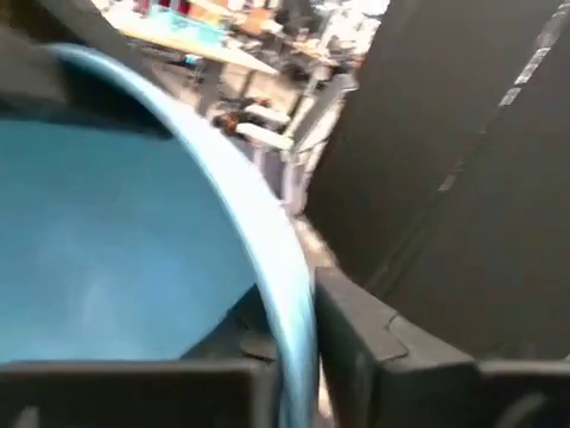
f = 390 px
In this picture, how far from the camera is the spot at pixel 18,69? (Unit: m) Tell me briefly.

The camera is 0.08 m from the spot at pixel 18,69.

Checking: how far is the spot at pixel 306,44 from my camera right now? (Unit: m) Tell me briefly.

4.52 m or so.

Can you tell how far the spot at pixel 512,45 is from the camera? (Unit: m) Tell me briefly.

2.32 m from the camera.

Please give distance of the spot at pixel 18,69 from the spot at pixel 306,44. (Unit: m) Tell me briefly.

roughly 4.86 m

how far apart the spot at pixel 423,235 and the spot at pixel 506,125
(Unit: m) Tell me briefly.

Roughly 0.82 m in a straight line.

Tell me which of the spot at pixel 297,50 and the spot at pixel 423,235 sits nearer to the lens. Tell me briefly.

That would be the spot at pixel 423,235.

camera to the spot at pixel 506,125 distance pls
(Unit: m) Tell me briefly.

Roughly 2.31 m.

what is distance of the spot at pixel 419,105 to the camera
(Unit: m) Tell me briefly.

Roughly 2.71 m.

